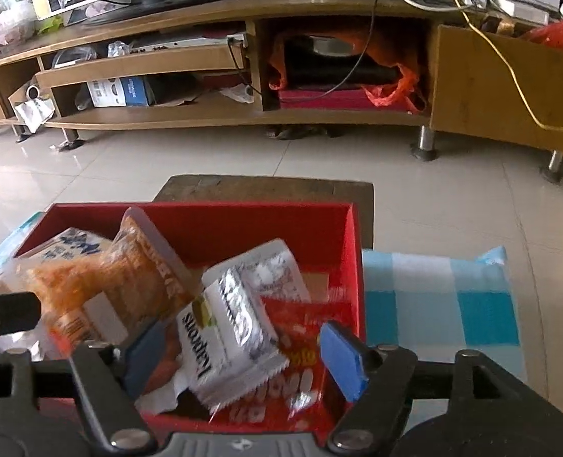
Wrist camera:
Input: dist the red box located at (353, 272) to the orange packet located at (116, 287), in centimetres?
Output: Approximately 15.1 cm.
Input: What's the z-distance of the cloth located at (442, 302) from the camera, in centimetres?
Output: I'd estimate 29.0 cm.
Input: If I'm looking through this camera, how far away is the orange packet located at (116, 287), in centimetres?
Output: It's roughly 21.3 cm from the lens.
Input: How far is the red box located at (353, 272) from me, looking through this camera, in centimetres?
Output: 24.6 cm or so.
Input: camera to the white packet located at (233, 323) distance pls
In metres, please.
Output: Maybe 0.205 m.
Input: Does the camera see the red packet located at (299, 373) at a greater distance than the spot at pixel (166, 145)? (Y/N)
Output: N
